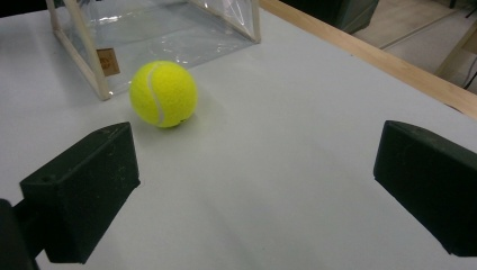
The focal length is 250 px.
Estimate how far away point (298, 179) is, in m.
0.227
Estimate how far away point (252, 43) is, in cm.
39.1
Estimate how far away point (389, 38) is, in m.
1.861
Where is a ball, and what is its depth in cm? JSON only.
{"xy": [164, 95], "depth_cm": 21.8}
